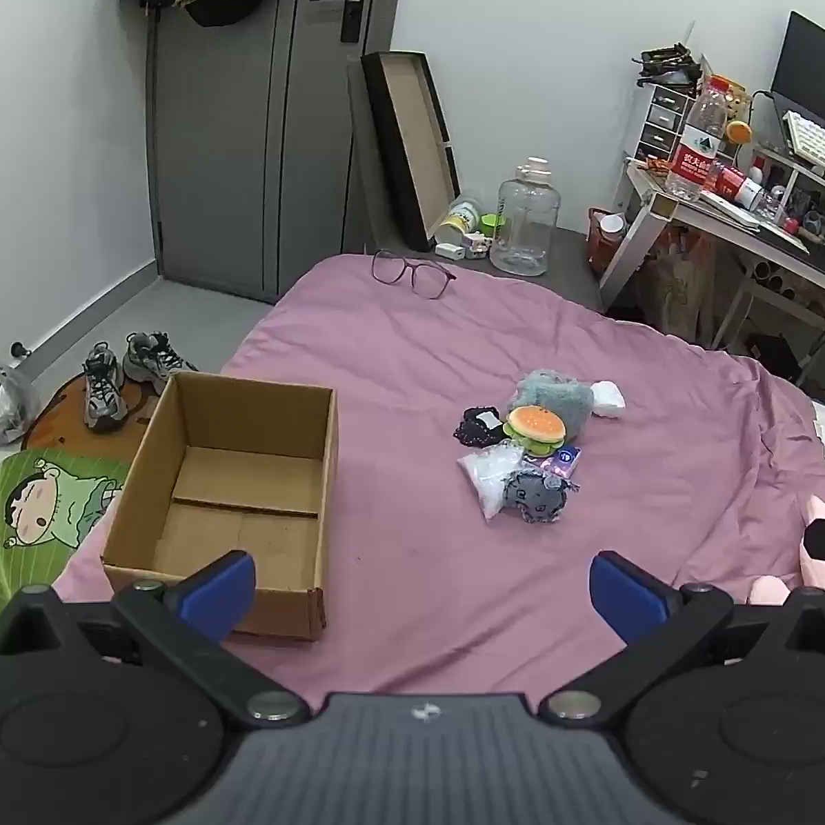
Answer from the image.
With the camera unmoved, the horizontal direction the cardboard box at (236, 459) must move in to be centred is right.
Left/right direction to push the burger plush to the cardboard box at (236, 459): left.
